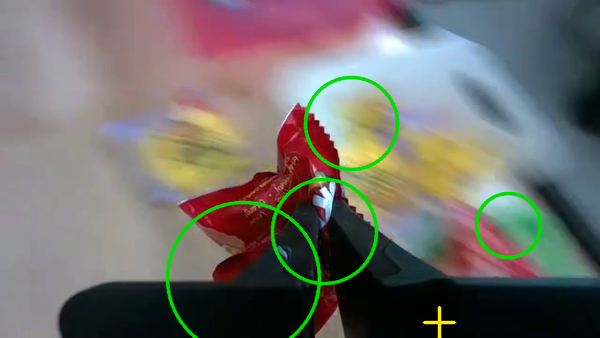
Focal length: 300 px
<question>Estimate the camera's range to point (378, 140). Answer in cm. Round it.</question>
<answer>Roughly 28 centimetres.</answer>
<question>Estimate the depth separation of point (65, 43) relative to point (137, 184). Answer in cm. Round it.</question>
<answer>It's 4 centimetres farther away.</answer>
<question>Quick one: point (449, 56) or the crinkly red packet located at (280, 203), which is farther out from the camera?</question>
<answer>That's point (449, 56).</answer>
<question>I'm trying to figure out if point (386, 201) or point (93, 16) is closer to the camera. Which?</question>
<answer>Point (386, 201), by the look of it.</answer>
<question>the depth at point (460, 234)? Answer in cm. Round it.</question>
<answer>The depth is 26 centimetres.</answer>
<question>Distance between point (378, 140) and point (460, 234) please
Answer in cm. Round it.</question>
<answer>I'd say 11 centimetres.</answer>
